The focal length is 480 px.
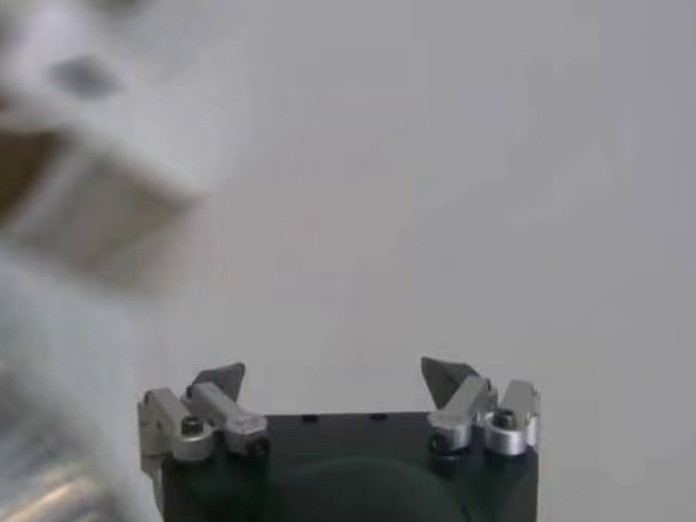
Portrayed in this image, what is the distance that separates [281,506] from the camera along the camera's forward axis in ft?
0.390

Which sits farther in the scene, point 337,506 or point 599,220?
point 599,220

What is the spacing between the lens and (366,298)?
42.9cm

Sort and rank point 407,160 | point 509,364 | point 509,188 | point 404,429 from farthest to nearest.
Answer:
point 407,160, point 509,188, point 509,364, point 404,429

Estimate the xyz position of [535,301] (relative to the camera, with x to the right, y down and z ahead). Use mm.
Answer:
(142, 31, 373)

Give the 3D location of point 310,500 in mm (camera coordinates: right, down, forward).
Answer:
(-10, 61, 121)

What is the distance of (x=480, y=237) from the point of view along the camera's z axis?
40.7cm

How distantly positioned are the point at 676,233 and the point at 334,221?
26.9 cm

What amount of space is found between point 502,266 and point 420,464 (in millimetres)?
272

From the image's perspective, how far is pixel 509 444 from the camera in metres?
0.150

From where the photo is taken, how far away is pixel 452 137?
0.443m

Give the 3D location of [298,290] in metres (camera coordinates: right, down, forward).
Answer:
(-0.046, 0.027, 0.442)

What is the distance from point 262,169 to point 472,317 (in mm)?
243

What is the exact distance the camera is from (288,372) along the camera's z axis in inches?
16.64

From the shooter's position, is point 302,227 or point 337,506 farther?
point 302,227

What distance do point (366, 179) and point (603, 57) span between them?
21.6 centimetres

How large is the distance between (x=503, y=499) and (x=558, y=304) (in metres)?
0.266

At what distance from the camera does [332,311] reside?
0.432 m

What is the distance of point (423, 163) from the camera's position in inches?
17.50

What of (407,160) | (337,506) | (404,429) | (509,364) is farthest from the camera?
(407,160)

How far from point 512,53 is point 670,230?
0.674 feet

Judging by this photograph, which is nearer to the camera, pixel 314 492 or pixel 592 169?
pixel 314 492

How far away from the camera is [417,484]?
12.7cm
